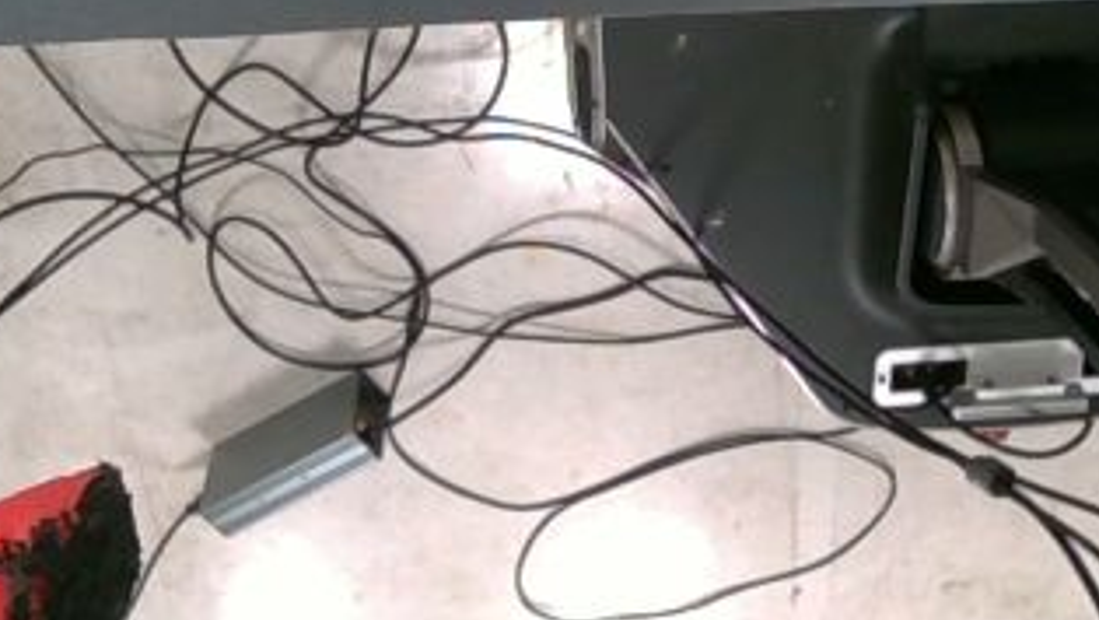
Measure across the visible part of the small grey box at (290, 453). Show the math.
True size ≈ 21.1 cm
Opposite edges: (201, 499), (382, 406)
Size in the image = sqrt((382 - 201)^2 + (499 - 406)^2) = 203 px
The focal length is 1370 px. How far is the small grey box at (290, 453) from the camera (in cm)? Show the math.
Depth = focal length * true size / size in the image = 1370 * 21.1 / 203 = 142.4 cm
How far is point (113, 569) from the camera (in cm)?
9.2
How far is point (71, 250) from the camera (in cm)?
130.4
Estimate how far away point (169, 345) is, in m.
1.377
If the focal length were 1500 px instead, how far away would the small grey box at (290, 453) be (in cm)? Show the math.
Depth = focal length * true size / size in the image = 1500 * 21.1 / 203 = 155.9 cm
